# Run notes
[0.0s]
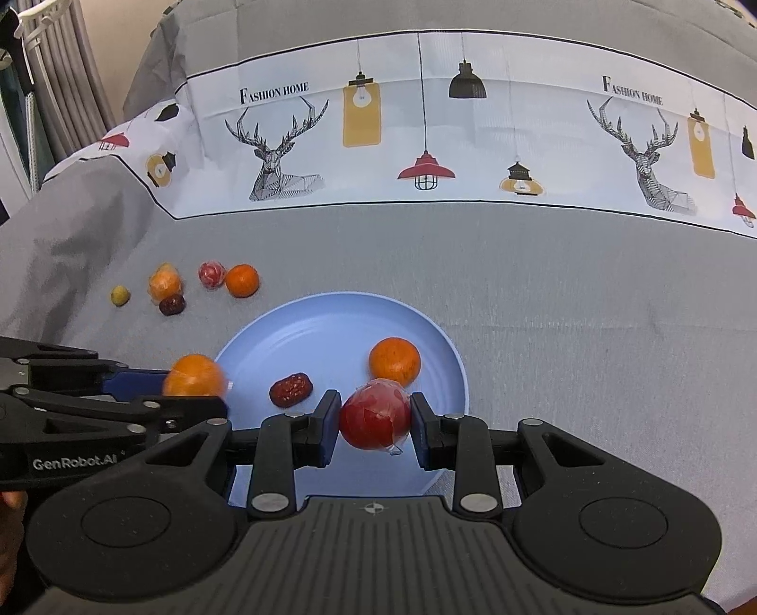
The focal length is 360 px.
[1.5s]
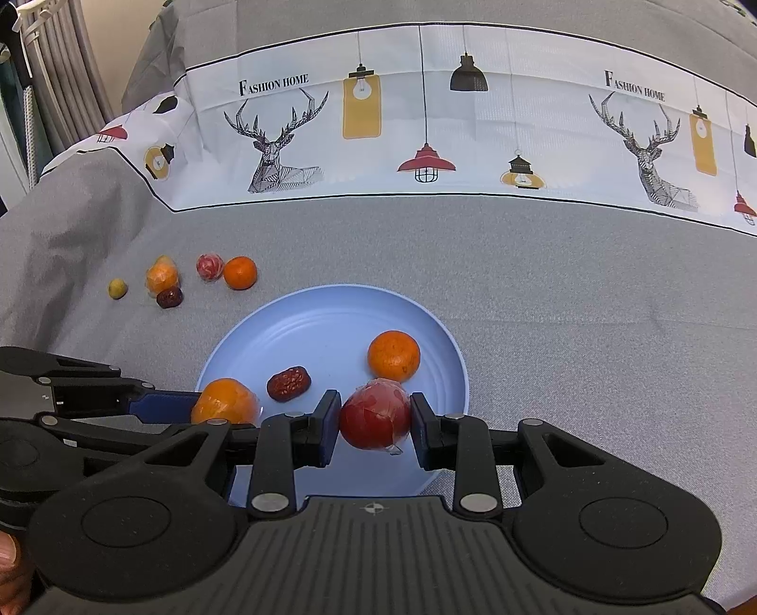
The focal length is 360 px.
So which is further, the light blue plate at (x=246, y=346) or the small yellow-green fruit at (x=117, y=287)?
the small yellow-green fruit
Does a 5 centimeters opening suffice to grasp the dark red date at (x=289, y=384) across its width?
yes
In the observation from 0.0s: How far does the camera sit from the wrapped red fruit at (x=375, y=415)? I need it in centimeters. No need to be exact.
roughly 13 centimeters
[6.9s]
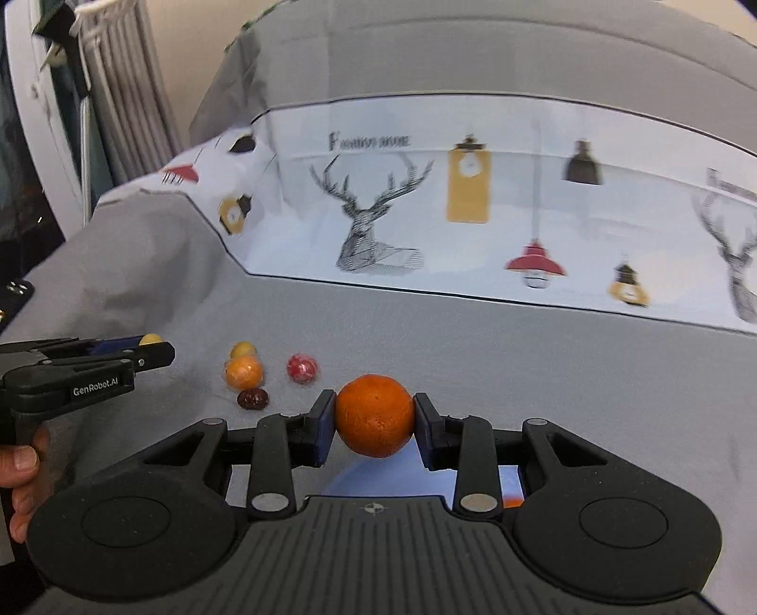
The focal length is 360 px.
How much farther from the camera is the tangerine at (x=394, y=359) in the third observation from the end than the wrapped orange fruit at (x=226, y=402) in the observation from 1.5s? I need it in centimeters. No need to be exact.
8 centimeters
